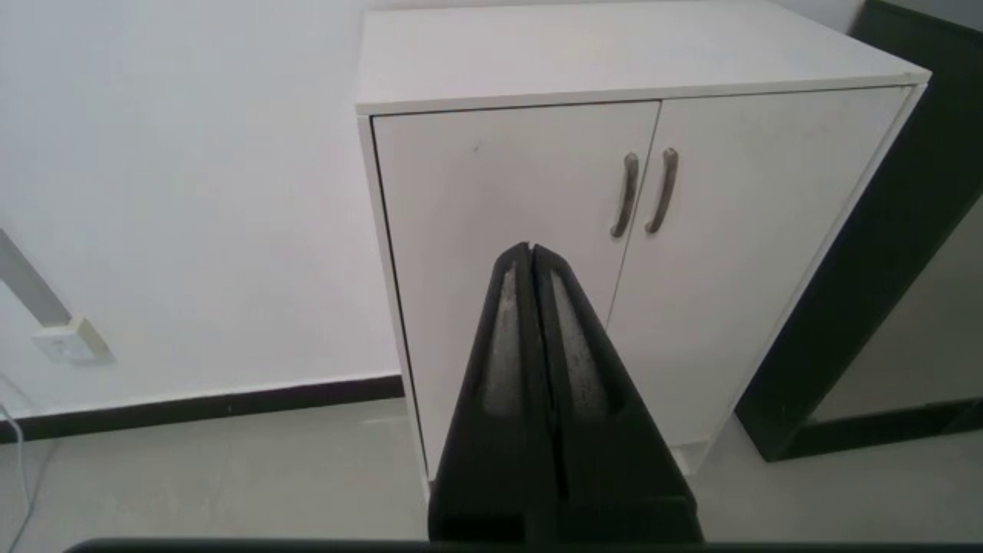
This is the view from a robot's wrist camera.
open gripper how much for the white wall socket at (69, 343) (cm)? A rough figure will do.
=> Looks like 8cm.
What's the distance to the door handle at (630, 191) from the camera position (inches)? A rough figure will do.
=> The camera is 17in from the door handle at (630, 191).
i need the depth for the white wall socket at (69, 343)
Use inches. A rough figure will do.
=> Maybe 30in.
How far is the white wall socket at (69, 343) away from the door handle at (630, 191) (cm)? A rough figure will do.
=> Just about 85cm.
